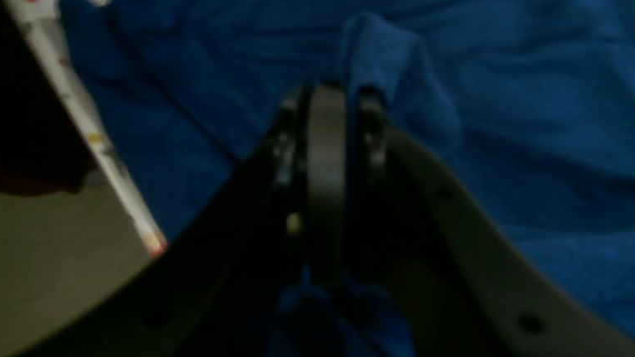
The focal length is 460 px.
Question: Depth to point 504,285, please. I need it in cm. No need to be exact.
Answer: 6 centimeters

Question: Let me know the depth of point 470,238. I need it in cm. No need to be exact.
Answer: 7 centimeters

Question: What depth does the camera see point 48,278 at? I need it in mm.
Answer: 1178 millimeters

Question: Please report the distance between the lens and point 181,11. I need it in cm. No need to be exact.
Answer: 31 centimeters

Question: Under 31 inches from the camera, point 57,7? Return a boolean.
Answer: true

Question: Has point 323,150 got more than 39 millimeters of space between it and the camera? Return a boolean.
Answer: true

